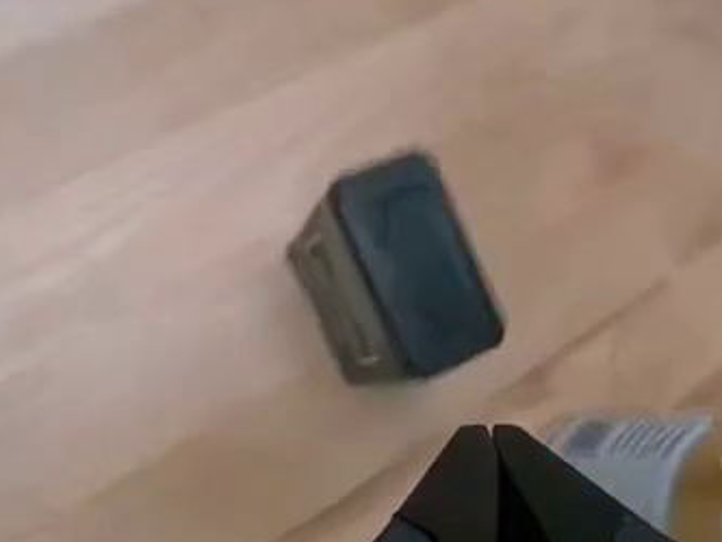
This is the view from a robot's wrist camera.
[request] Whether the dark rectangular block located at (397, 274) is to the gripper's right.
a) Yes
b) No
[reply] b) No
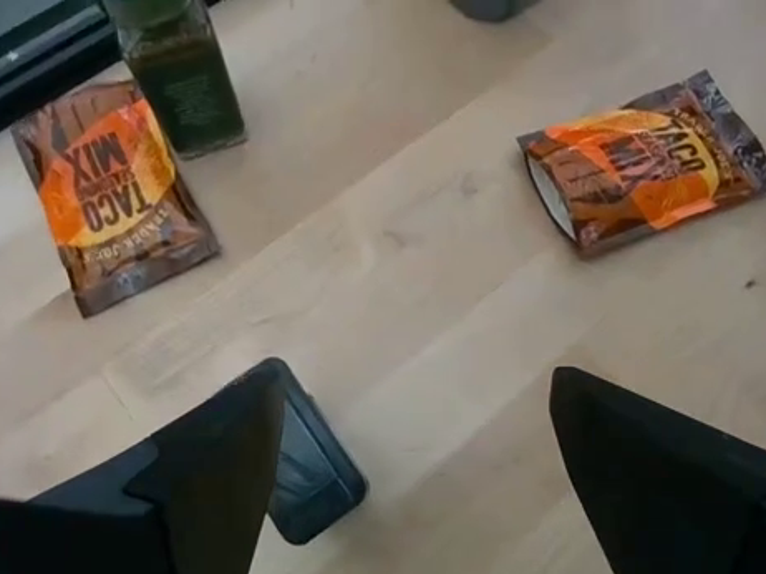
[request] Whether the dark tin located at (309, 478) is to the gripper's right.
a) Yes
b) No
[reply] b) No
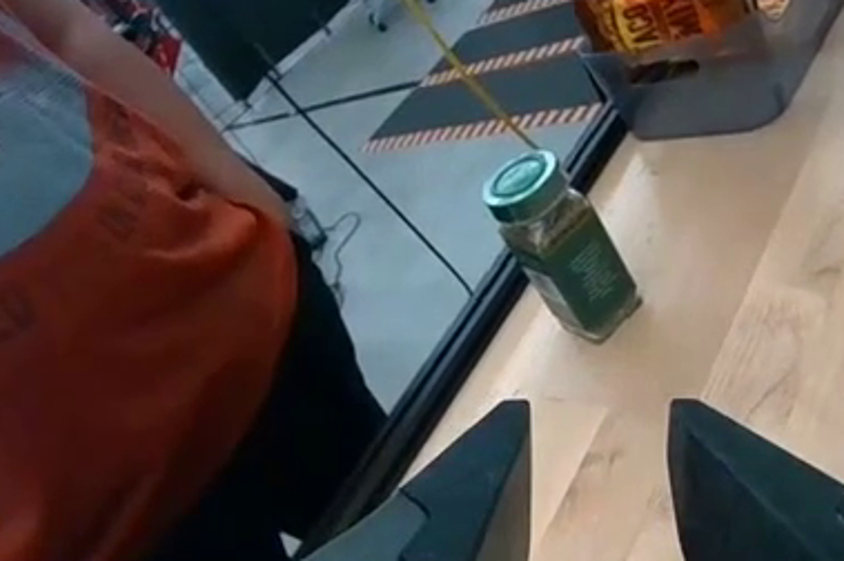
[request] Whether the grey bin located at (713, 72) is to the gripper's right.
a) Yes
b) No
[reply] a) Yes
